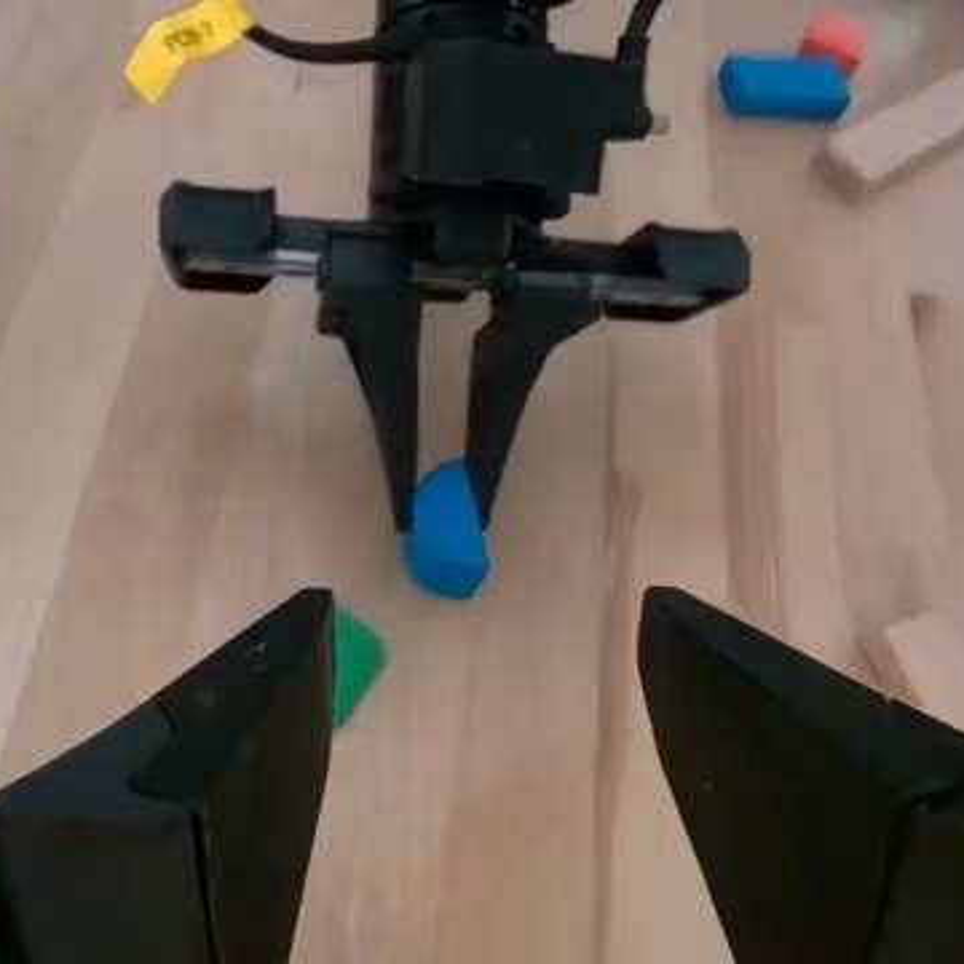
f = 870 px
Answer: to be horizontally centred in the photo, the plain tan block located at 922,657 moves left.
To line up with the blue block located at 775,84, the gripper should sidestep right.
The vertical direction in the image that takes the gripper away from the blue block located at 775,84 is down.
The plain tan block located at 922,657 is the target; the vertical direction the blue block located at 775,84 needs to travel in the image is down.
